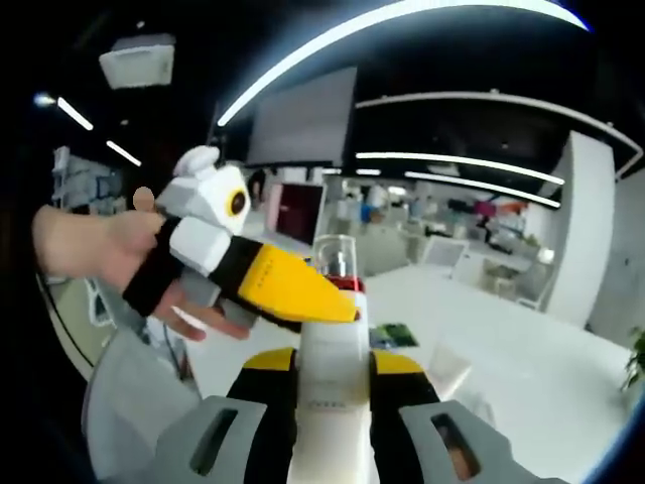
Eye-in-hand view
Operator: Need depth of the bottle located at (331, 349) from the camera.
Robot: 9.9 cm
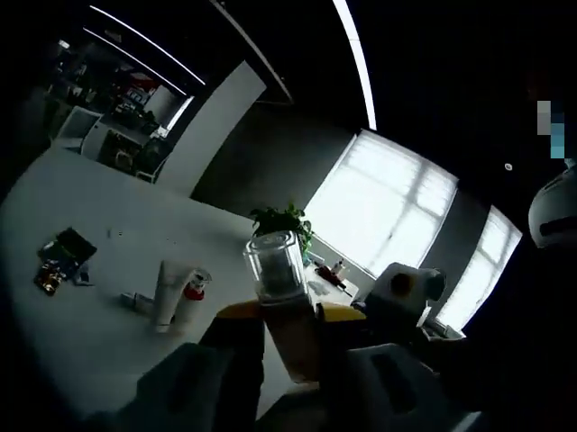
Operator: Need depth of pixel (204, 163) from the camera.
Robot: 275.2 cm
